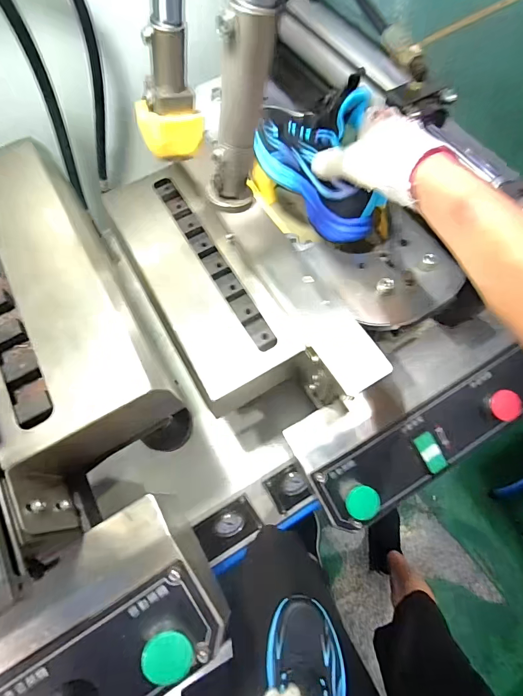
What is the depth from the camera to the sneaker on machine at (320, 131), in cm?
43.8
